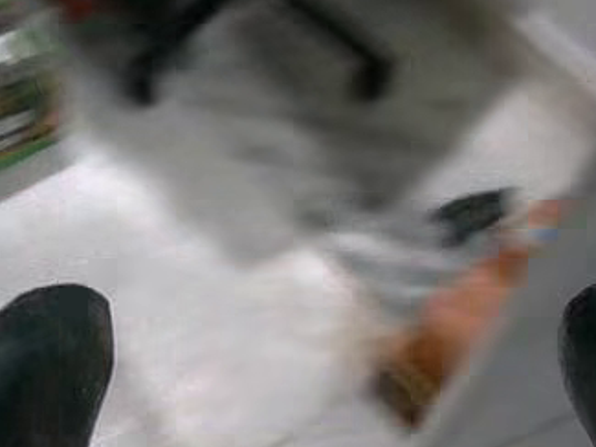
Tell me the distance between the spot at pixel (72, 424) and the spot at pixel (314, 292). I need it in mm.
=> Approx. 824mm.
Range to the spot at pixel (165, 312), in mm?
=> Approx. 869mm.
Distance, the spot at pixel (162, 17) to the spot at pixel (165, 312), in mm?
=> Approx. 347mm.
